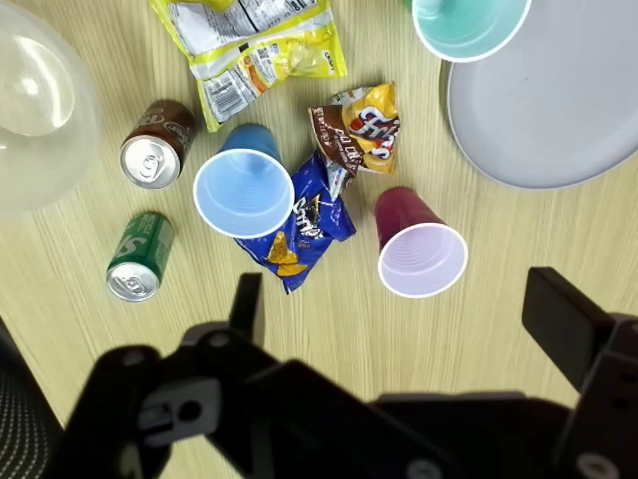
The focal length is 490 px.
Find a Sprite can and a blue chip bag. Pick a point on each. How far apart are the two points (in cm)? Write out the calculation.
Sprite can: pixel (143, 242), depth ≈ 52.9 cm
Blue chip bag: pixel (316, 233), depth ≈ 55.8 cm
Offset in the image plane ≈ 18.9 cm
Depth offset = 55.8 - 52.9 = 2.9 cm
Straight-line distance = √(offset in the image plane² + depth offset²) = √(18.9² + 2.9²) = 19.1 cm
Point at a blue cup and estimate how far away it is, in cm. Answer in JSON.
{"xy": [244, 193], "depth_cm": 51.8}
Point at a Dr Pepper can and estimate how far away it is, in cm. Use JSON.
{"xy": [159, 142], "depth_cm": 43.5}
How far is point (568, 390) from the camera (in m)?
0.790
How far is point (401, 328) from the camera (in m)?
0.703
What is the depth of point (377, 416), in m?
0.082
